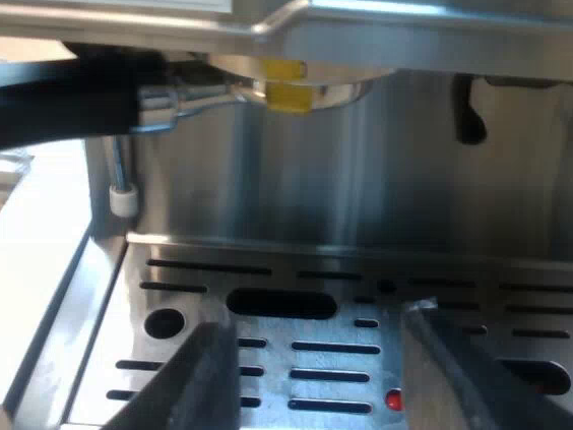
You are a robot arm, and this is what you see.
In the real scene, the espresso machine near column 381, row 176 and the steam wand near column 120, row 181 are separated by 5.2 inches, point to point.
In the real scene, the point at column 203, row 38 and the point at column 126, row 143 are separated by 6.5 inches, point to point.
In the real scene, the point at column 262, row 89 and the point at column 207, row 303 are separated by 5.5 inches, point to point.
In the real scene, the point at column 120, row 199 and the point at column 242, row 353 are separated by 4.0 inches, point to point.
